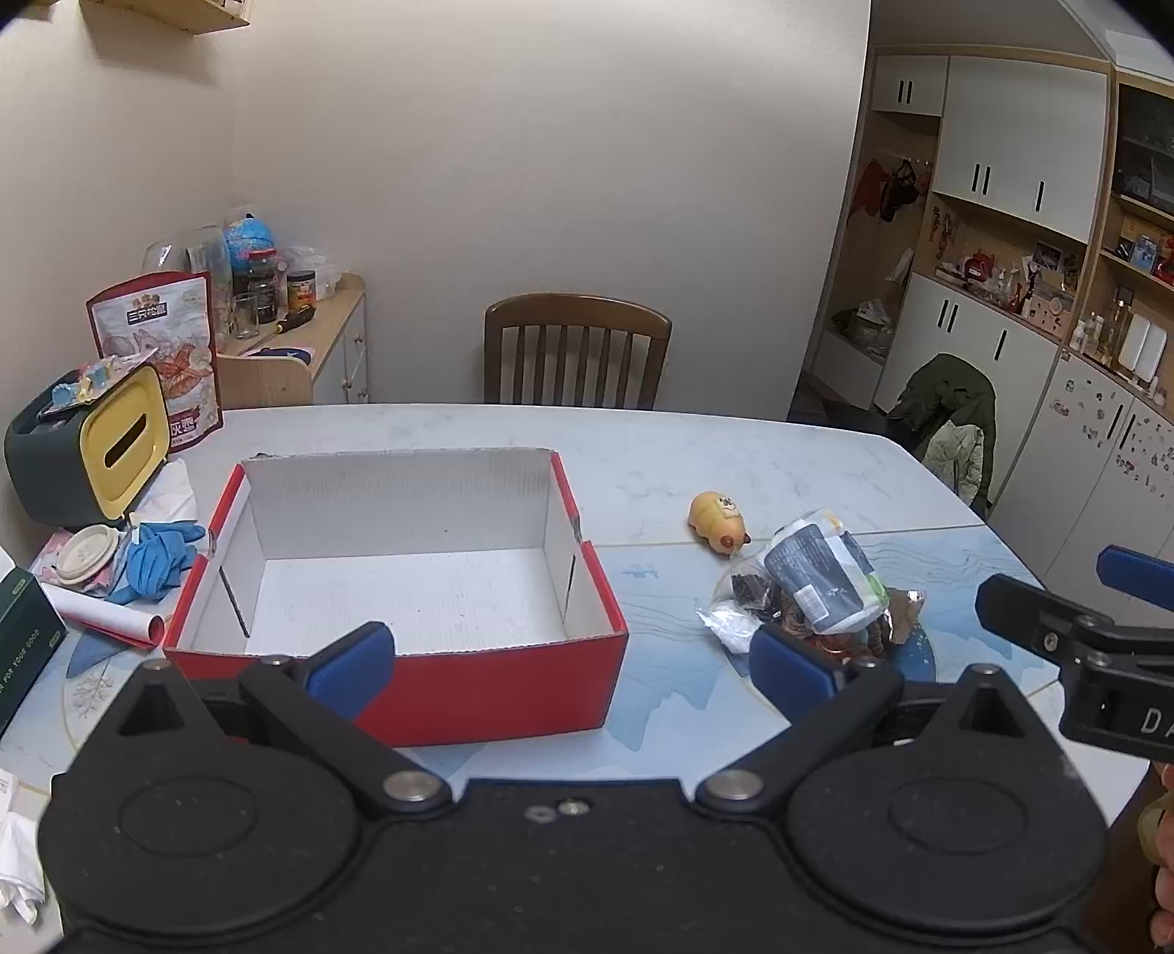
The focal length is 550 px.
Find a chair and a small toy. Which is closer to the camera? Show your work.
Chair: at (578, 348), depth ≈ 132.6 cm
Small toy: at (716, 519), depth ≈ 53.4 cm
Depths: 53.4 < 132.6
Closer to the camera: small toy
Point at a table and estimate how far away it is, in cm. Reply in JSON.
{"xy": [661, 447], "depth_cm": 72.3}
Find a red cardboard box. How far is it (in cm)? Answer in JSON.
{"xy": [470, 682], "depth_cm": 29.8}
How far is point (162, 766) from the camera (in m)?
0.05
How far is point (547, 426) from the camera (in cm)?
72.7
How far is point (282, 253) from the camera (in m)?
1.02
